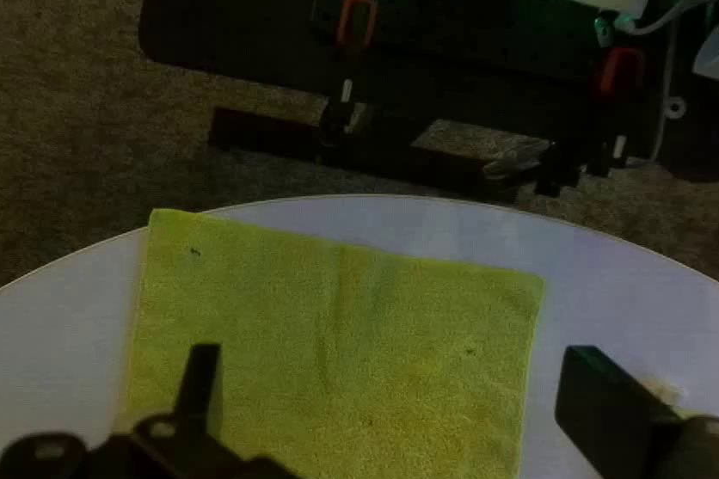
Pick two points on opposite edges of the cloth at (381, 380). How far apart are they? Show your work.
Real size ~ 35.9 cm
Endpoints: (132, 336), (522, 406)
Apparent size = sqrt((522 - 132)**2 + (406 - 336)**2) = 396 px
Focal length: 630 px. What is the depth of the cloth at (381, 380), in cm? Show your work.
Distance = focal length * real size / apparent size = 630 * 35.9 / 396 = 57.1 cm
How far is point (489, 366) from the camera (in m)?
0.569
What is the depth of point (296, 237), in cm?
57.5
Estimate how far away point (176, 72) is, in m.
1.332
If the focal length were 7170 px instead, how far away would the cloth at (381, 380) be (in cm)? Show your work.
Distance = focal length * real size / apparent size = 7170 * 35.9 / 396 = 650.0 cm
